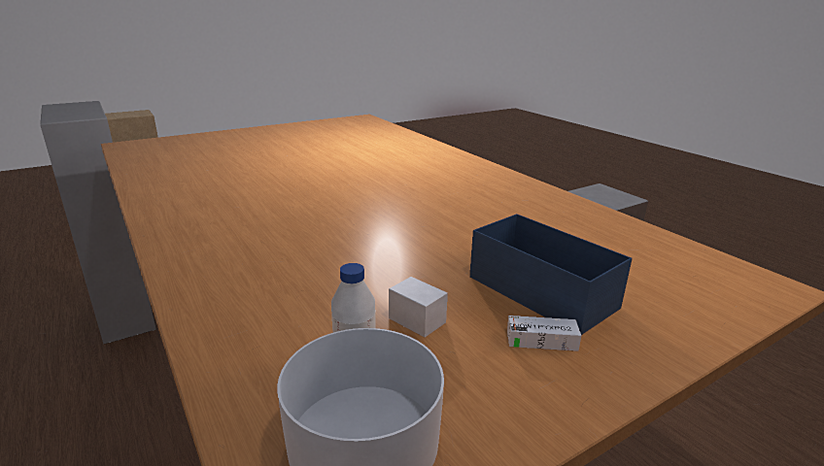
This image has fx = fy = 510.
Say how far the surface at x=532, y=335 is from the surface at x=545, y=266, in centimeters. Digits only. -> 12
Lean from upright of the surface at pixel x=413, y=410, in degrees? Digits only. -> 90
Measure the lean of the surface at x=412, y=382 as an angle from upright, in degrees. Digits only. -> 2
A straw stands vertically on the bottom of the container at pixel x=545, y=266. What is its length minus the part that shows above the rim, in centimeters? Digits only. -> 9
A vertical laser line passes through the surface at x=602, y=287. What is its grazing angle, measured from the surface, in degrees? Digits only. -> 0
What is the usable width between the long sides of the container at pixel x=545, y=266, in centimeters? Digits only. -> 12
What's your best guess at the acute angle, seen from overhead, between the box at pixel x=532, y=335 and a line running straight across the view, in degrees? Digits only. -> 5
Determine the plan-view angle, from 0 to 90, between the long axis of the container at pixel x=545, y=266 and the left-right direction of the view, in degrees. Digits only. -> 49
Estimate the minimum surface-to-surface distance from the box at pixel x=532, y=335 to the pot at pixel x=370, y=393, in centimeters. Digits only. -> 18
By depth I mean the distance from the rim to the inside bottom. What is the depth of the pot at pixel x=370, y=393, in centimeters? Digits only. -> 9
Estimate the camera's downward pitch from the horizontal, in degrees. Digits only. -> 25
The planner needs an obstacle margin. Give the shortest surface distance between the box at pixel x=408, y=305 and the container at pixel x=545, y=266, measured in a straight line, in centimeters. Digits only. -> 13
